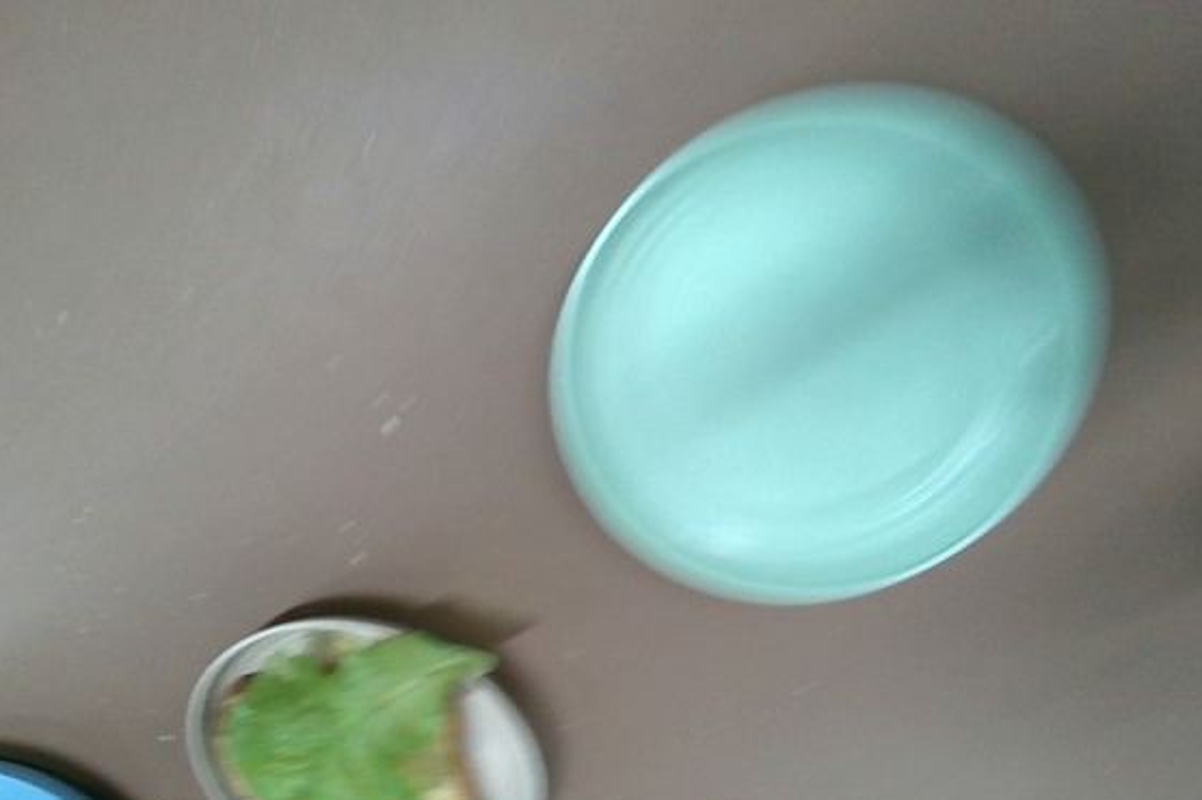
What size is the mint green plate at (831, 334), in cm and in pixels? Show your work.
Physical size ≈ 19.6 cm
Edge pixels: (672, 156), (983, 530)
Size in the image = √((983 − 672)² + (530 − 156)²) = 486 px
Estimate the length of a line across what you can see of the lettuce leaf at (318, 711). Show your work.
Physical size ≈ 10.7 cm
Edge pixels: (246, 689), (434, 748)
Size in the image = √((434 − 246)² + (748 − 689)²) = 197 px
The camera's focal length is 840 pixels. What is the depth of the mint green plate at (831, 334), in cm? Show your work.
Depth = focal length × physical size / size in the image = 840 × 19.6 / 486 = 33.9 cm
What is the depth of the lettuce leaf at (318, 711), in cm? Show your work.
Depth = focal length × physical size / size in the image = 840 × 10.7 / 197 = 45.6 cm
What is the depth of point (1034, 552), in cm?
37.0
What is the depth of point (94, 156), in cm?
35.6
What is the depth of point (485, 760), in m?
0.463
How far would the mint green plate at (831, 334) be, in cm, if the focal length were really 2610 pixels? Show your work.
Depth = focal length × physical size / size in the image = 2610 × 19.6 / 486 = 105.3 cm
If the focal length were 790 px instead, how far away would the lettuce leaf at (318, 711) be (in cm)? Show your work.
Depth = focal length × physical size / size in the image = 790 × 10.7 / 197 = 42.9 cm
